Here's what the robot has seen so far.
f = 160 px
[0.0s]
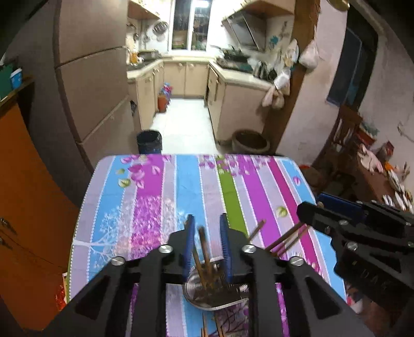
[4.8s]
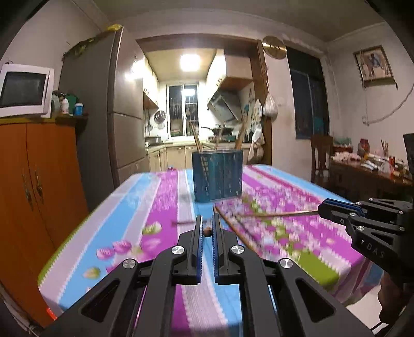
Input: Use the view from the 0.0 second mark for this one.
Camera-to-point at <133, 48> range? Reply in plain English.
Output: The point at <133, 48> has a depth from the camera of 1747 millimetres.
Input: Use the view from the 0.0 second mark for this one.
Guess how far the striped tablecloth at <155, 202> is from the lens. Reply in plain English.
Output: The distance between the camera and the striped tablecloth at <155, 202> comes out to 418 millimetres.
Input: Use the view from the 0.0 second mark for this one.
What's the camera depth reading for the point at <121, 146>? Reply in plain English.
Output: Judging by eye, the point at <121, 146> is 937 millimetres from the camera.
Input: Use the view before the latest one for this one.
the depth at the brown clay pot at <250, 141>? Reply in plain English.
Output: The brown clay pot at <250, 141> is at a depth of 1618 millimetres.
